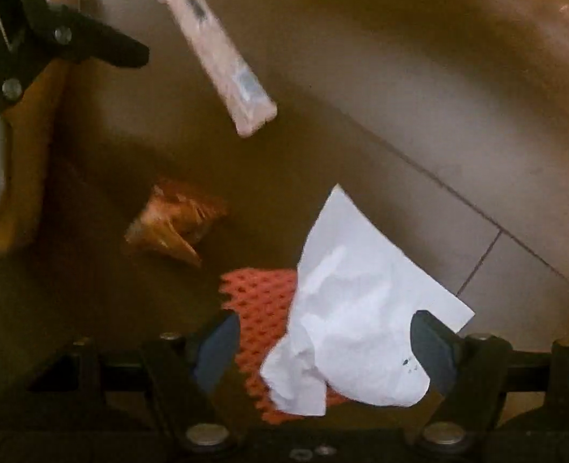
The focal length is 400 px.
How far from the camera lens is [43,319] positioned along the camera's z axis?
1.034ft

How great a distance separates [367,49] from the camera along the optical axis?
0.812ft

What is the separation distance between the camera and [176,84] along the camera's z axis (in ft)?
0.912

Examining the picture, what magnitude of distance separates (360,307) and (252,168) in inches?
4.54

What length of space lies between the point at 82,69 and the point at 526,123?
1.166 ft

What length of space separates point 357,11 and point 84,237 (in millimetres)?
270

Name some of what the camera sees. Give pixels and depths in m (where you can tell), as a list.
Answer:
- crumpled brown wrapper [173,223]: 0.236 m
- wrapper stick [216,52]: 0.268 m
- orange foam net [258,306]

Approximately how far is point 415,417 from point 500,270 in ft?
0.386

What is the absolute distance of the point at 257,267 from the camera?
0.876ft

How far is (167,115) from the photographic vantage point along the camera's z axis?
0.280 m

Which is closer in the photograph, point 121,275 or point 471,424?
point 471,424

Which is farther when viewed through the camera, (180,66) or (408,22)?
(180,66)

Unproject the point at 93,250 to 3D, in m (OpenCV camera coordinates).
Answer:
(-0.155, 0.016, 0.298)

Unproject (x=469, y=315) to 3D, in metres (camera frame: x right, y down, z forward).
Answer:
(0.117, 0.054, 0.232)

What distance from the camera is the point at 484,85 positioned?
0.231m

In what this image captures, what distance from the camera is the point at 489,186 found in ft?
0.767

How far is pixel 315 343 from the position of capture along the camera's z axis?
0.747ft

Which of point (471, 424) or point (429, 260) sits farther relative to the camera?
point (429, 260)
